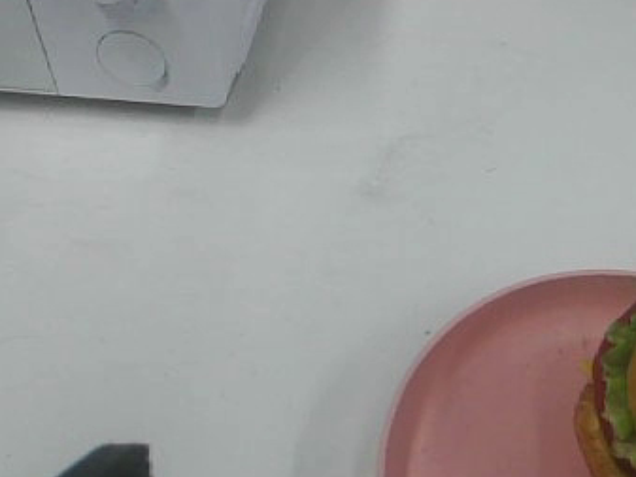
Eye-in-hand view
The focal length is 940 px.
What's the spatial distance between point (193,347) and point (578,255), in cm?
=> around 19.6 cm
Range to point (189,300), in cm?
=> around 46.2 cm
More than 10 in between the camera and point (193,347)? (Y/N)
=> Y
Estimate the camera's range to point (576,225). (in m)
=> around 0.484 m
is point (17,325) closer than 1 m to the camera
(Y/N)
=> Y
